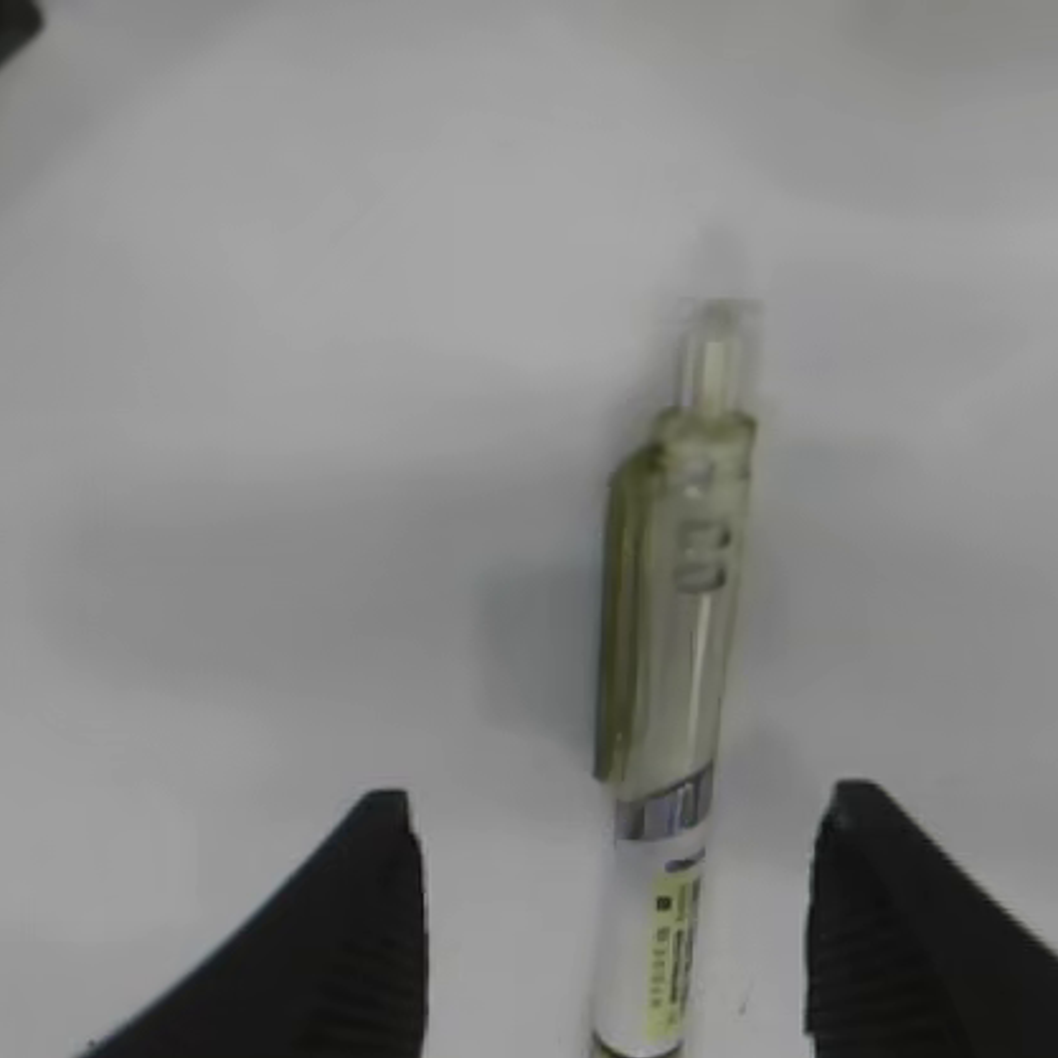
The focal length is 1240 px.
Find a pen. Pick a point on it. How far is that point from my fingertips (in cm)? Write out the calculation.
Where the fingertips would meet: pixel (610, 822), depth ≈ 12.1 cm
Pen: pixel (668, 764), depth ≈ 14.6 cm
Ahead = object depth − fingertip depth = 14.6 − 12.1 = 2.5 cm
Right of the fingertips ≈ 0.7 cm
Down from the fingertips ≈ -0.2 cm
Distance = √(ahead² + right² + down²) = √(2.5² + 0.7² + (-0.2)²) = 2.6 cm
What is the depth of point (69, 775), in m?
0.166
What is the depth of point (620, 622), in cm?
14.2
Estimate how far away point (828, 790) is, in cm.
15.3
